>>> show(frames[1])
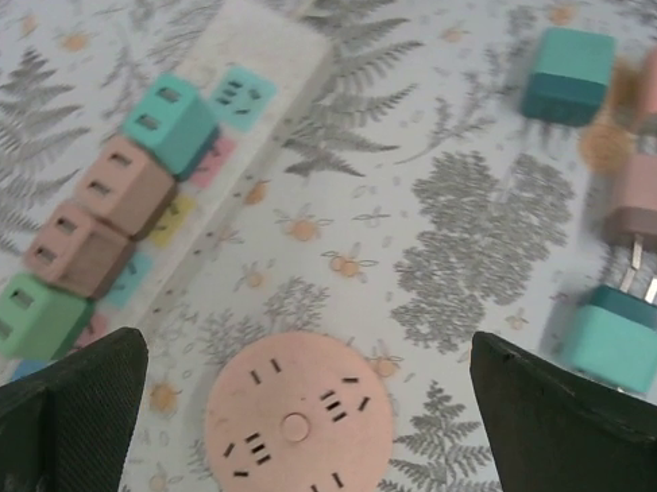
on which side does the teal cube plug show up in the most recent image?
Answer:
Right
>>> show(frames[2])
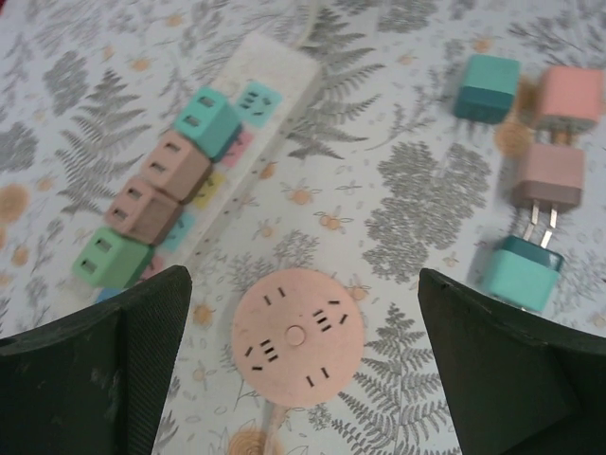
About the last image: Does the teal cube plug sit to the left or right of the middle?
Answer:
Right
